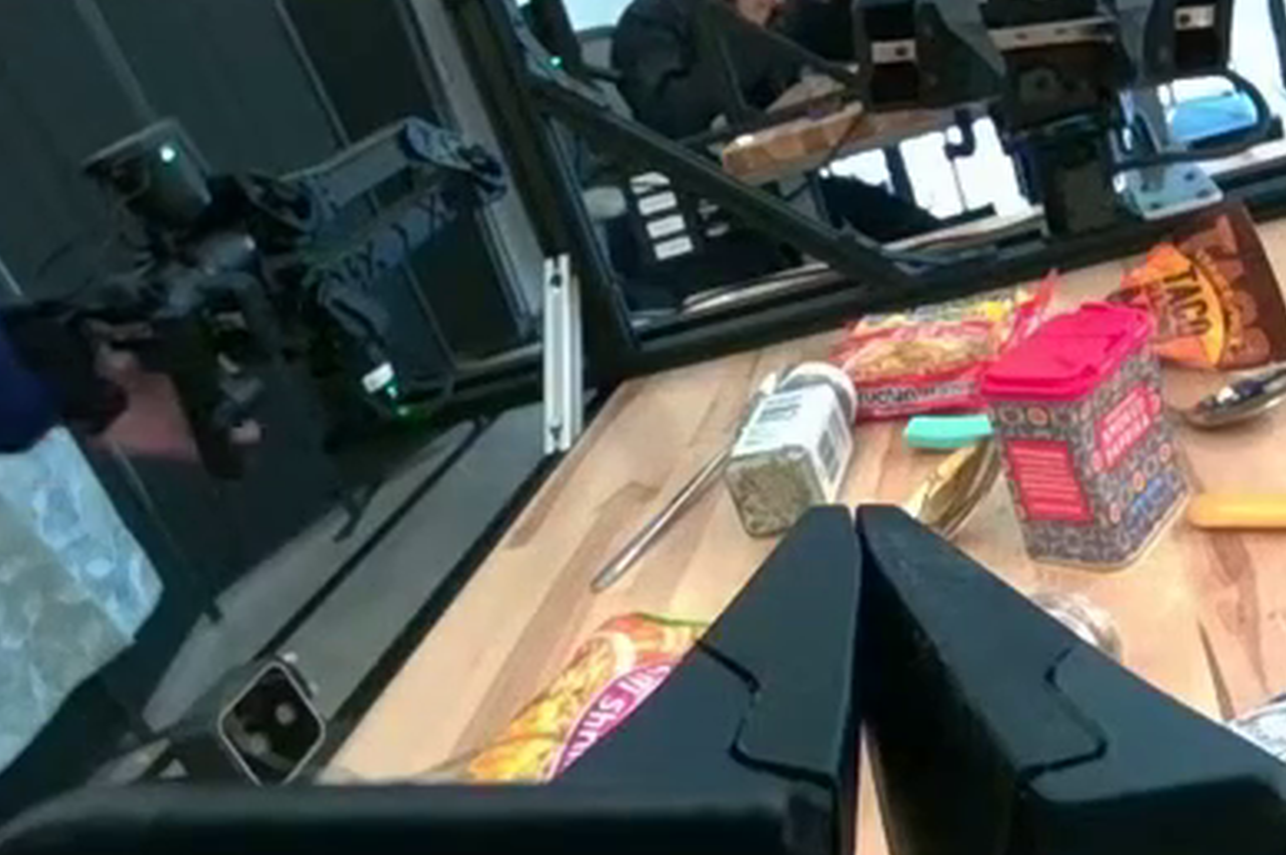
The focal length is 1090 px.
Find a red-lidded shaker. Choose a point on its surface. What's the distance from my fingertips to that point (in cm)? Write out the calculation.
Where the fingertips would meet: pixel (877, 567), depth ~ 10.9 cm
Red-lidded shaker: pixel (1075, 382), depth ~ 38.8 cm
Ahead = object depth - fingertip depth = 38.8 - 10.9 = 27.9 cm
Right of the fingertips ~ 9.8 cm
Down from the fingertips ~ -1.9 cm
Straight-line distance = sqrt(ahead**2 + right**2 + down**2) = sqrt(27.9**2 + 9.8**2 + (-1.9)**2) = 29.6 cm
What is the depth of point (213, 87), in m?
2.608
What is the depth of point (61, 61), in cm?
220.5
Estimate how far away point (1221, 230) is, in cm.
51.1
